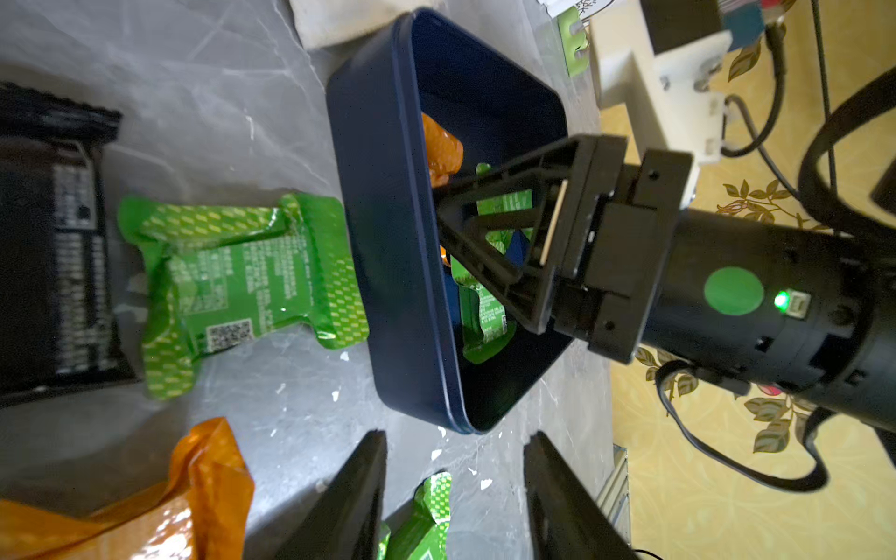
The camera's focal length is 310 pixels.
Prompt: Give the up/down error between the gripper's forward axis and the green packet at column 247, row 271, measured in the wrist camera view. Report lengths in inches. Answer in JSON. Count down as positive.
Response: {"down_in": -1.4}

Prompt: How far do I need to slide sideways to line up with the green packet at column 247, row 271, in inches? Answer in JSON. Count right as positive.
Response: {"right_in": -3.0}

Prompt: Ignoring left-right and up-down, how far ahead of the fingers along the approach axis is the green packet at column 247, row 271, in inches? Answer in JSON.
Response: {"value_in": 1.6}

